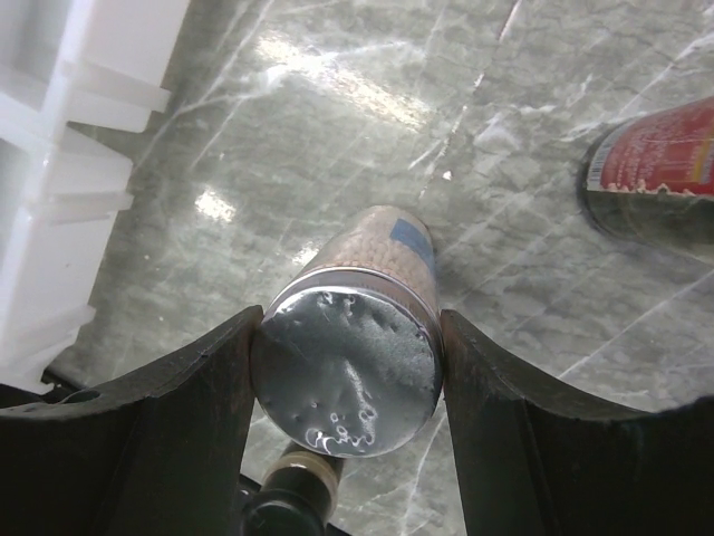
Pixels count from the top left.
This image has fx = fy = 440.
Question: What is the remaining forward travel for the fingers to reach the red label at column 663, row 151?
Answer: 4.8 cm

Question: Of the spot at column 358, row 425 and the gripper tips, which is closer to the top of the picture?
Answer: the gripper tips

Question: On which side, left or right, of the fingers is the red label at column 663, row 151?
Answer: right

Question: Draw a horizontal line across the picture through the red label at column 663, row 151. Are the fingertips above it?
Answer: no

